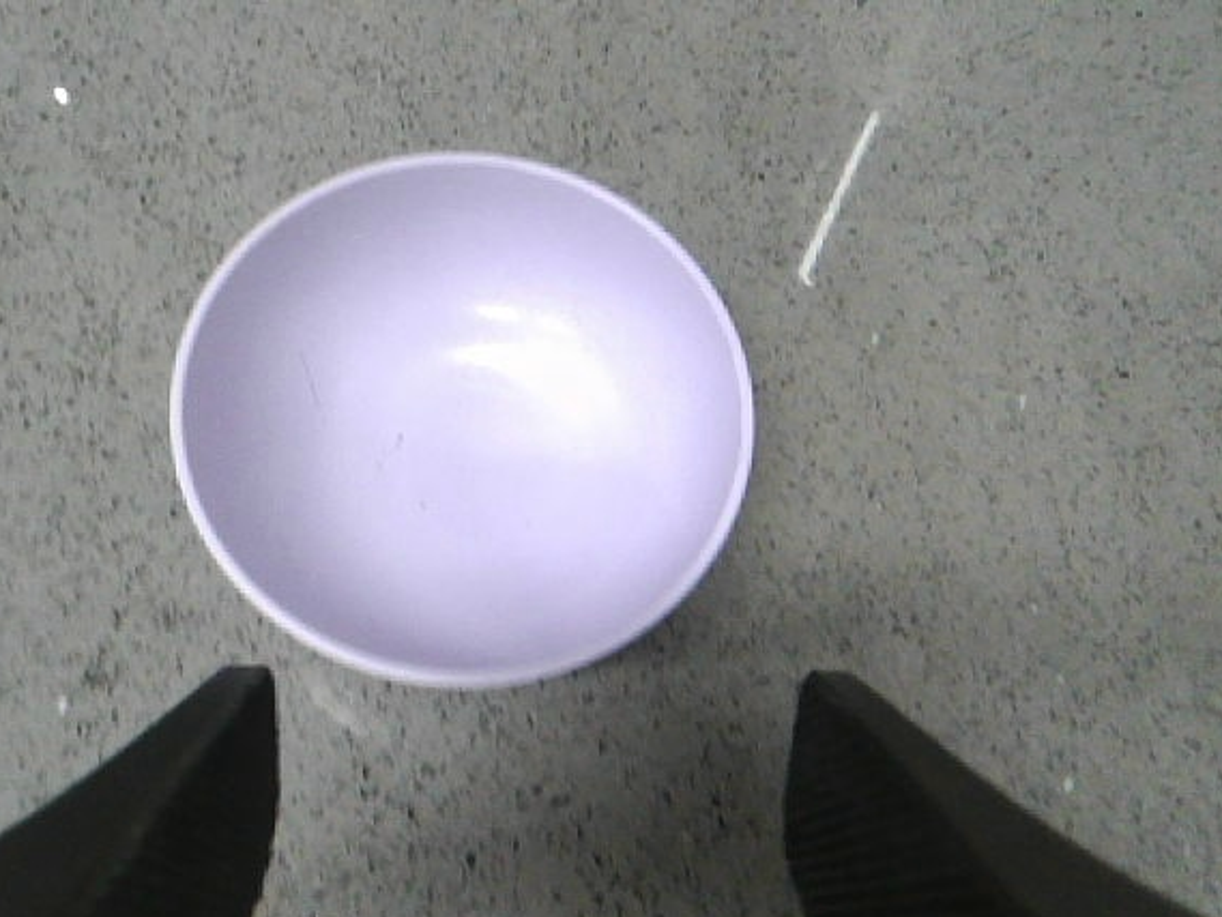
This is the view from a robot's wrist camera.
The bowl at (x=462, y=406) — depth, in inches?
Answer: 11.6 in.
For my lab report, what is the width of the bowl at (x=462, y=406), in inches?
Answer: 5.2 in.
